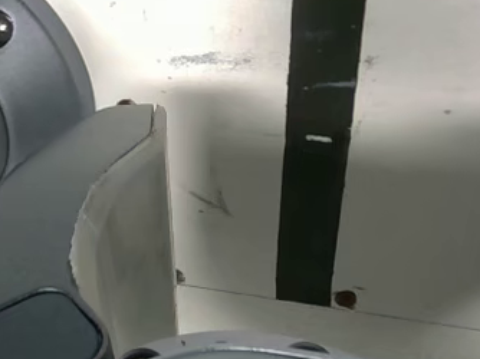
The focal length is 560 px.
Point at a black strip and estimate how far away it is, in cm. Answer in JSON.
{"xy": [331, 63], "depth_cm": 16.5}
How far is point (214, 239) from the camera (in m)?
0.207
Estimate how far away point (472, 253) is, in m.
0.182
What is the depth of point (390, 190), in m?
0.179
